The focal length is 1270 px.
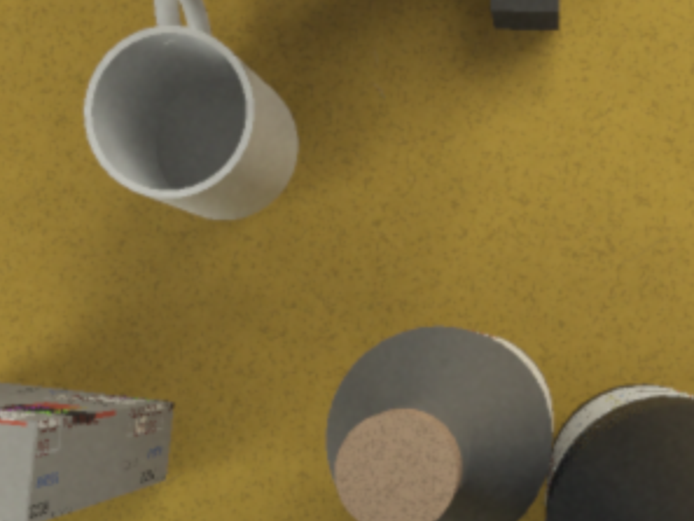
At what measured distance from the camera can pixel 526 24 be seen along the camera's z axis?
60.3 cm

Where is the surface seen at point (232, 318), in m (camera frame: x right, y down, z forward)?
(-0.055, 0.029, 0.626)

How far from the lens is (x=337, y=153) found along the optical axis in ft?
2.05

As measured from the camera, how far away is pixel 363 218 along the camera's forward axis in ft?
2.03

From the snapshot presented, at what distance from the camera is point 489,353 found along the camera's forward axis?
0.41m

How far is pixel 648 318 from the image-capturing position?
1.949ft

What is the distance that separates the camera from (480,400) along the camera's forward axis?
0.38m

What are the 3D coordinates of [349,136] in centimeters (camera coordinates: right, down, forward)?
(0.2, -6.0, 62.3)

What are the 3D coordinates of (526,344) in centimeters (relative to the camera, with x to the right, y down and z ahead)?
(8.6, 4.0, 60.3)

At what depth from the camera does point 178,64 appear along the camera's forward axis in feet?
1.96

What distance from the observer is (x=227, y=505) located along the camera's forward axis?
620 mm

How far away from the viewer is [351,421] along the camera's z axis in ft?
1.31
